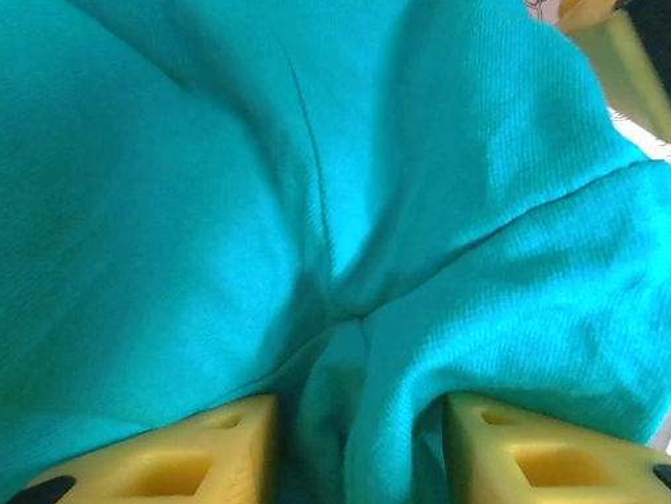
Find the depth of the t-shirt at [191, 175]. Measure in inches.
3.3 inches
which is nearer, pixel [30, 450] or pixel [379, 48]
pixel [30, 450]
Give me the depth of pixel [474, 284]. Measure in inches.
3.0 inches
is the camera less than 2 inches away from pixel [50, 7]
Answer yes or no.
no
The t-shirt at [191, 175] and pixel [328, 357]: distance? Measure in inches.
1.5 inches
How far off is pixel [405, 411] from whoever took this picture? Measure in inches.
2.9 inches
Tell me if pixel [282, 296] is nearer to the camera than 8 inches. Answer yes or no.
yes
